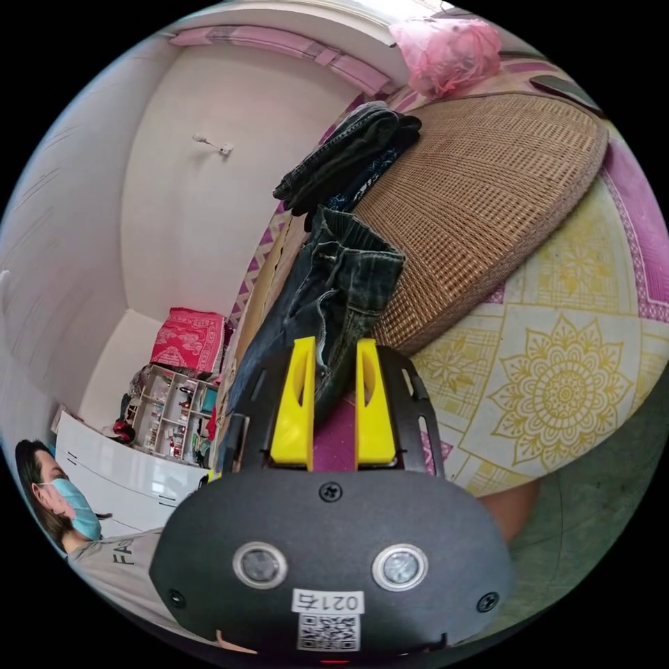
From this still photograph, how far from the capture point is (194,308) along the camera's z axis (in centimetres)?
274.7

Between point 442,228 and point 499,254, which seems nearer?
point 499,254

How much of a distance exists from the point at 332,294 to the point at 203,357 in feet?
10.179

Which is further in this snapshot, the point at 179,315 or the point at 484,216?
the point at 179,315

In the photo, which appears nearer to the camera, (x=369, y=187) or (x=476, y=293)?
(x=476, y=293)

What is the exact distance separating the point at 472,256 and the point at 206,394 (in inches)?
137.92

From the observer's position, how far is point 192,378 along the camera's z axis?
263.1 centimetres

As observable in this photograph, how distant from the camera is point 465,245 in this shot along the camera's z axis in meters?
0.175

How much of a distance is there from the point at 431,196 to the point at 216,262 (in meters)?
2.817

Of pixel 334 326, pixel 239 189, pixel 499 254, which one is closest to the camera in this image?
pixel 499 254

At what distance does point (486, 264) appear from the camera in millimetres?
152

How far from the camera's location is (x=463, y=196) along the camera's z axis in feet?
0.605

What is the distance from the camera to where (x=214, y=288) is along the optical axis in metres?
2.553

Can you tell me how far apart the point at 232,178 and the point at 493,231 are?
2.478 m

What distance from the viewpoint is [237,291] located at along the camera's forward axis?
2.665 meters

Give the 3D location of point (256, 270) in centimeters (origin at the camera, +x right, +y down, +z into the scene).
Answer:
(-109.4, -96.4, 244.3)

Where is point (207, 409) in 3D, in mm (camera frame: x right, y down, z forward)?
(-2044, 1048, 2620)

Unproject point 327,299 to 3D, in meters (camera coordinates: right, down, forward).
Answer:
(-0.018, -0.070, 0.320)

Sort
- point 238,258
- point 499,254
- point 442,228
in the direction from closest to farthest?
point 499,254
point 442,228
point 238,258

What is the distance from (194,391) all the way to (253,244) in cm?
234.9

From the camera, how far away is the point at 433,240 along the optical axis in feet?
0.714

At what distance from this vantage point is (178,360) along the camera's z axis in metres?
2.423

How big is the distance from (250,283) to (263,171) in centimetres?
149.8
